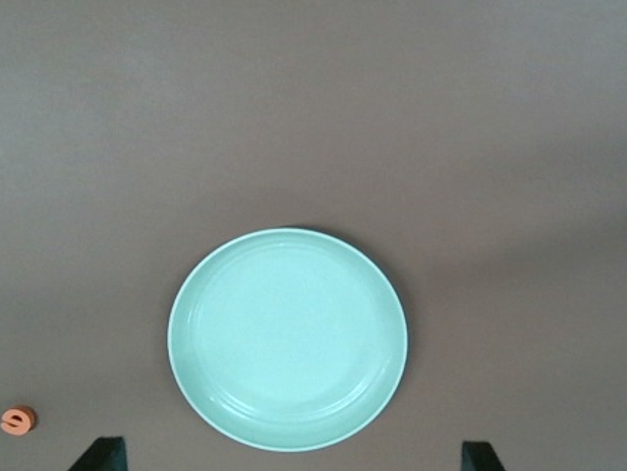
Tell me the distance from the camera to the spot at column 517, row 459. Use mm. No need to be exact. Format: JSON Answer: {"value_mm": 515}
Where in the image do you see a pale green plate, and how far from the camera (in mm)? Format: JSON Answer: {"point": [287, 341], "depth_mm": 492}
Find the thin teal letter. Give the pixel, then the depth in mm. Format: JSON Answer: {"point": null, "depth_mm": null}
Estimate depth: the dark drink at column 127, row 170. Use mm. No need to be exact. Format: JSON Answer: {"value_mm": null}
